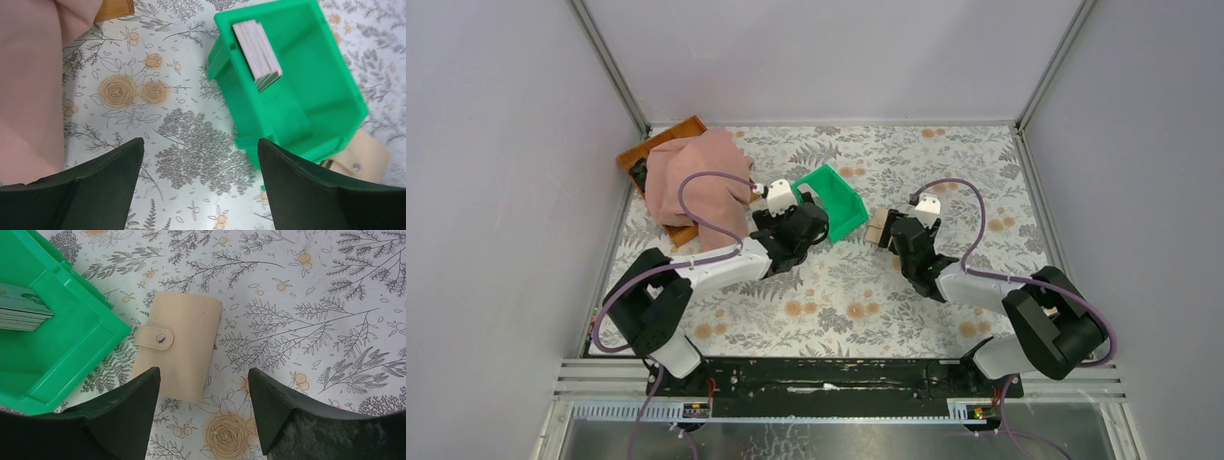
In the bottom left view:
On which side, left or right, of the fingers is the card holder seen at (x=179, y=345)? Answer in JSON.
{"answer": "left"}
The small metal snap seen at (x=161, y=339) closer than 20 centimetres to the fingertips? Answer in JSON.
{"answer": true}
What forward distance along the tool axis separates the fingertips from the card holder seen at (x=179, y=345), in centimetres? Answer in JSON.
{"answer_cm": 5.0}
